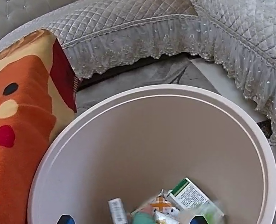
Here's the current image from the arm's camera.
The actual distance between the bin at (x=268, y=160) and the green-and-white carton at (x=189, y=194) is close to 227 mm.
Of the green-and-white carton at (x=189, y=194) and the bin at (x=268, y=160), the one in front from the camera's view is the bin.
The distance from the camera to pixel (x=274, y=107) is 532 mm.
